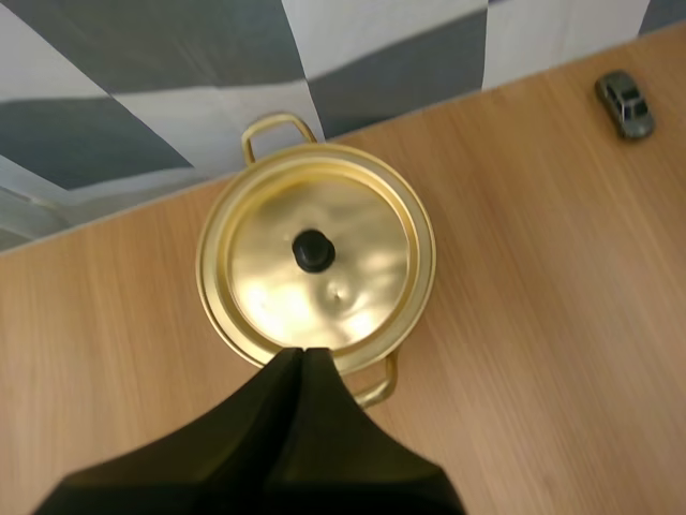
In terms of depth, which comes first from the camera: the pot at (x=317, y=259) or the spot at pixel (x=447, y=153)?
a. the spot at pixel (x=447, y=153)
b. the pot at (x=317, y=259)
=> b
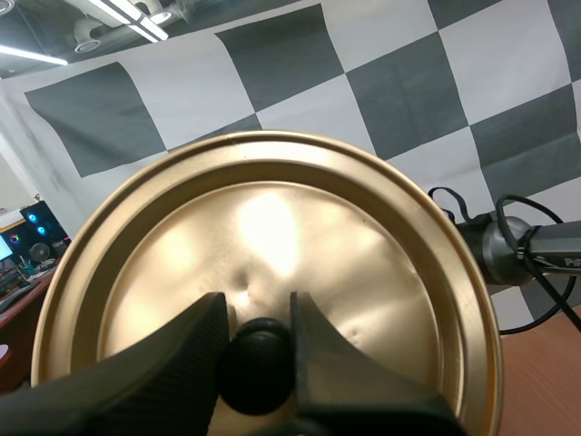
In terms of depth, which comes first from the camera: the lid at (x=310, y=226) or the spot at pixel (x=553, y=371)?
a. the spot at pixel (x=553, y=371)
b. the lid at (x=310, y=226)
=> b
